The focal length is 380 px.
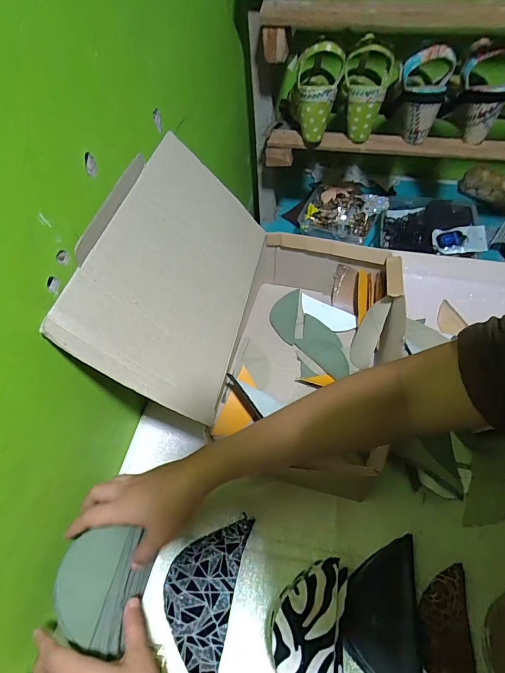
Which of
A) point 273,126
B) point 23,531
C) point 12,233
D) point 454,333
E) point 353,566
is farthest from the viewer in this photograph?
point 273,126

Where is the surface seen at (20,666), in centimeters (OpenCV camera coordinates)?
(-21.9, 31.2, 36.3)

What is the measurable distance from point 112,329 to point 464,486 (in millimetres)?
442

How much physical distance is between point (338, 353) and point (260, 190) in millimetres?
490

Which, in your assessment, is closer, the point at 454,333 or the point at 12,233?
the point at 12,233

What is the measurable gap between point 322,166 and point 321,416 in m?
0.835

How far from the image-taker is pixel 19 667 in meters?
0.362

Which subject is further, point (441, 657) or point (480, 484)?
point (480, 484)

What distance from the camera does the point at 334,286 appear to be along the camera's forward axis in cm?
60.7

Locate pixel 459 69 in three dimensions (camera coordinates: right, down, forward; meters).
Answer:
(0.358, -0.463, 0.664)

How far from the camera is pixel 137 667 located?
30.7 cm

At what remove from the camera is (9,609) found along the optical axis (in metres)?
0.335

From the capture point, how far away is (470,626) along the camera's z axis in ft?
1.262

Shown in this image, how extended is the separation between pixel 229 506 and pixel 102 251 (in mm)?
320

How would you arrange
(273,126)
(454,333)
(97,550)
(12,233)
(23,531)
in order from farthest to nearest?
(273,126) > (454,333) > (97,550) > (23,531) > (12,233)

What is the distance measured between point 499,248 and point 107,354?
839 mm

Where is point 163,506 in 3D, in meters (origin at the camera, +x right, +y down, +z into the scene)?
(-0.079, 0.152, 0.343)

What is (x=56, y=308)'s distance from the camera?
32.3 centimetres

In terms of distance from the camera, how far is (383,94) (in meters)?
0.613

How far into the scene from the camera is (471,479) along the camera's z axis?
0.463 meters

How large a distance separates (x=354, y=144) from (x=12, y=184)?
0.606 m

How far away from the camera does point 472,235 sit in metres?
0.764

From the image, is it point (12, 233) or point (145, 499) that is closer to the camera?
point (12, 233)
